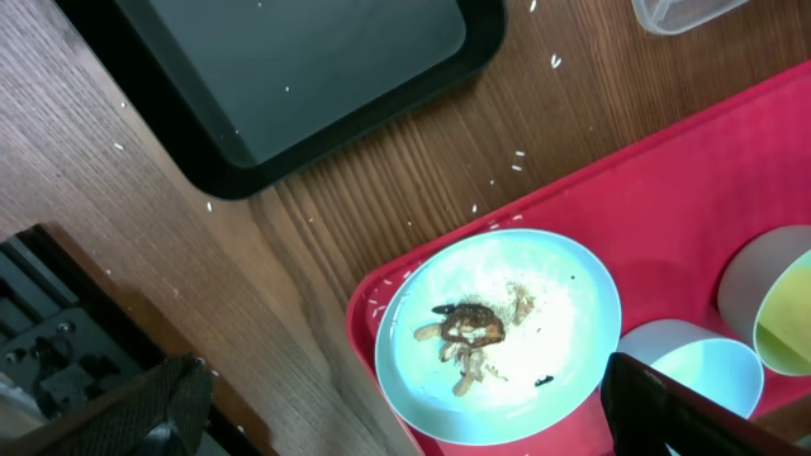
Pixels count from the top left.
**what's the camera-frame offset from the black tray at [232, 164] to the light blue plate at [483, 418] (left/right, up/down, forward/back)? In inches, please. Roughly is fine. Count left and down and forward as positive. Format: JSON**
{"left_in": -7, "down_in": 8, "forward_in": 3}

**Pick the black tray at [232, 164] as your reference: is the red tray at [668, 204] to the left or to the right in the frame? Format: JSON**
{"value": "right"}

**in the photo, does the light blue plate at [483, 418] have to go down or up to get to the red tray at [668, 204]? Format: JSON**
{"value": "up"}

